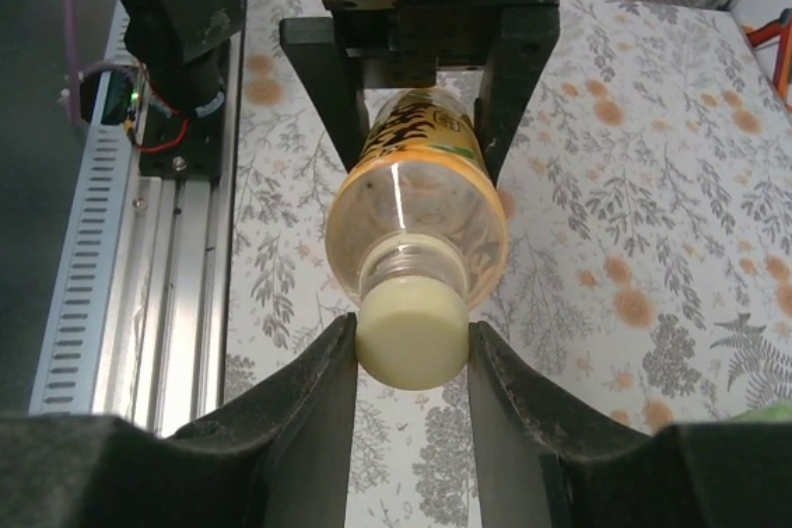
[request] The pale yellow bottle cap near (412, 339) — how wide is it in reality? Tell me briefly.
[reply] Maybe 2.8cm.
[request] Range to the pale yellow bottle cap near (412, 339)? Tell me briefly.
[reply] Around 13.7cm.
